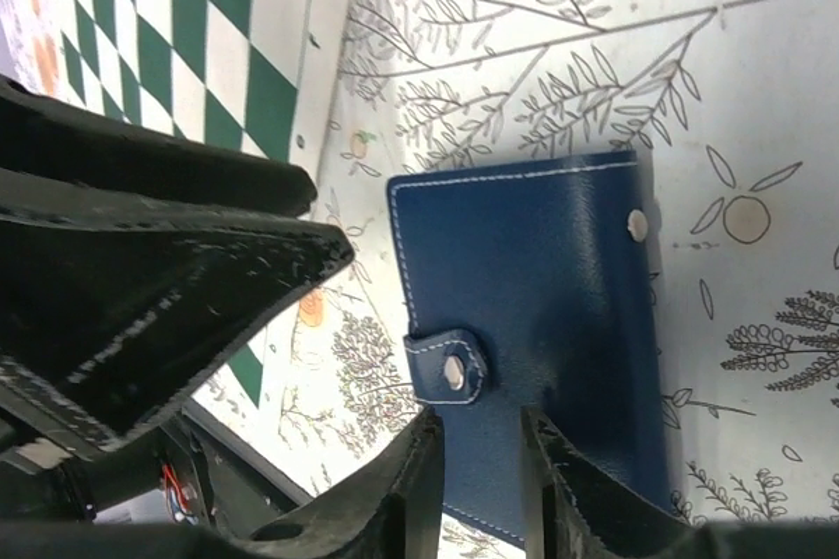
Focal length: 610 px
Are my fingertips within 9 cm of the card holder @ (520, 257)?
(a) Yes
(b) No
a
